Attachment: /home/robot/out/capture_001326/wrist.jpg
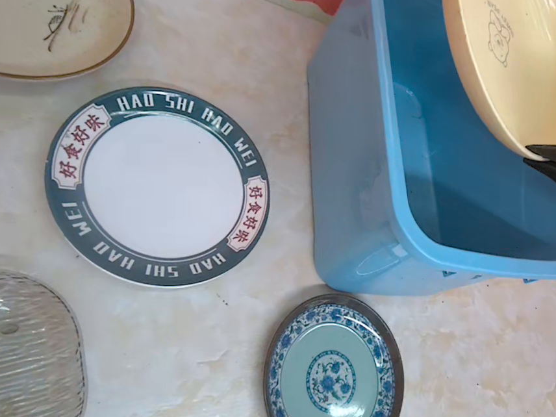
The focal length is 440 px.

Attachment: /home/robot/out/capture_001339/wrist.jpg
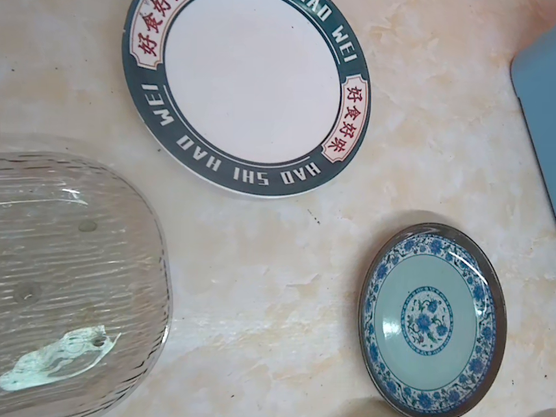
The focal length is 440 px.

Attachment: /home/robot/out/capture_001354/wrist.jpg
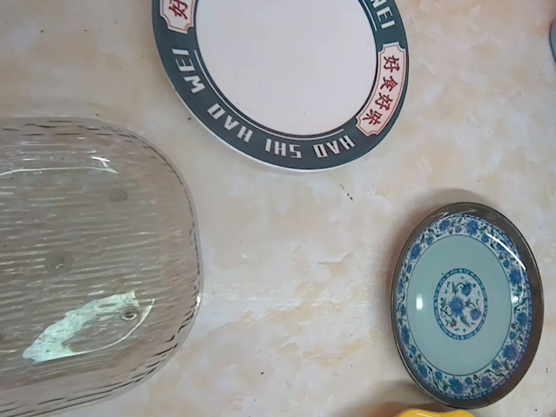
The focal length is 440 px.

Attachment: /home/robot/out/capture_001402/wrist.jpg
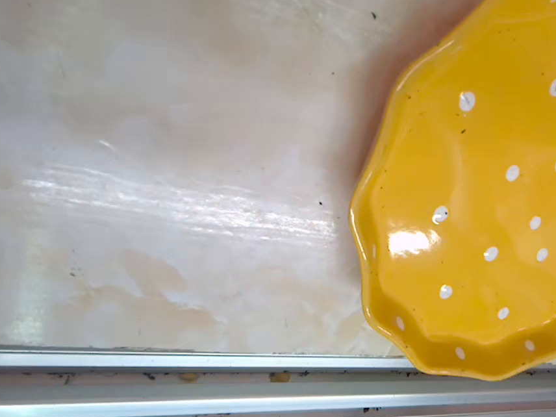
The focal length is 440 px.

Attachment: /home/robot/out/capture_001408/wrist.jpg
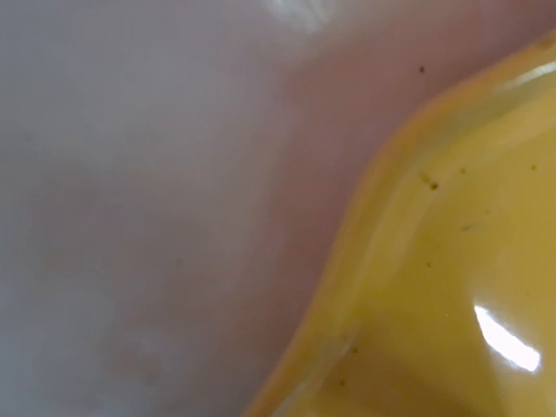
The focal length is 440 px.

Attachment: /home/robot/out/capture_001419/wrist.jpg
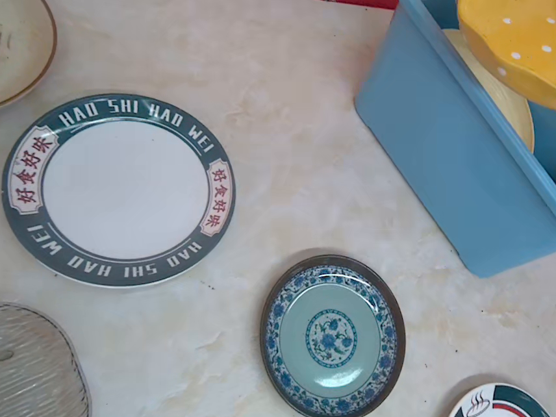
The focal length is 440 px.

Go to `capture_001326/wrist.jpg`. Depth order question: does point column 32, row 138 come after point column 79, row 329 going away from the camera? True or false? true
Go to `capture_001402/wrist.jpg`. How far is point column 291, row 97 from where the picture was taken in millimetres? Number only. 180
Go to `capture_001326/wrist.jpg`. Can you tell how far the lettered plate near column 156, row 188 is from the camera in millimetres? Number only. 437
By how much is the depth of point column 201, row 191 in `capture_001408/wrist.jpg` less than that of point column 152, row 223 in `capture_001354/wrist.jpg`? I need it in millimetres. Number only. 228
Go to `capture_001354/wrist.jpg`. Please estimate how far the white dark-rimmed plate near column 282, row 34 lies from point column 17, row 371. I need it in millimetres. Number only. 250
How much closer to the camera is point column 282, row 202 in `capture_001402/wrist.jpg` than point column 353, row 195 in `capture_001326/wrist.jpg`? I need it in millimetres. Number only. 193
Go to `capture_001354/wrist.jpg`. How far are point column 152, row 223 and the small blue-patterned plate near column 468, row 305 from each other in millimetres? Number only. 243
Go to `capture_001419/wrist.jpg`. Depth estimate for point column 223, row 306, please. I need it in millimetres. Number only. 432
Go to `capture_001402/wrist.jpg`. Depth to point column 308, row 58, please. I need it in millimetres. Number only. 175
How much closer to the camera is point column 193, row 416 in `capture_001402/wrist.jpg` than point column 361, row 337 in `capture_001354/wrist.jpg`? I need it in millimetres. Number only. 76
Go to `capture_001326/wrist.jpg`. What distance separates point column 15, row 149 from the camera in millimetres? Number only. 414
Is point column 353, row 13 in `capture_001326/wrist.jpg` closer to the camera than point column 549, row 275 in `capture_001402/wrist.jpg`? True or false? false
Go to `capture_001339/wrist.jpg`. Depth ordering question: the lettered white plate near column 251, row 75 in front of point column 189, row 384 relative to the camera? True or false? false
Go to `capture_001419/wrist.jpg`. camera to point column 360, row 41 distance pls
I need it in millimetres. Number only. 619
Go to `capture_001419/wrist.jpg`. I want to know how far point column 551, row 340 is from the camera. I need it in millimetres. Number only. 498
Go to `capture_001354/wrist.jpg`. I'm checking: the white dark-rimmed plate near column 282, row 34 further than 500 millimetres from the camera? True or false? false
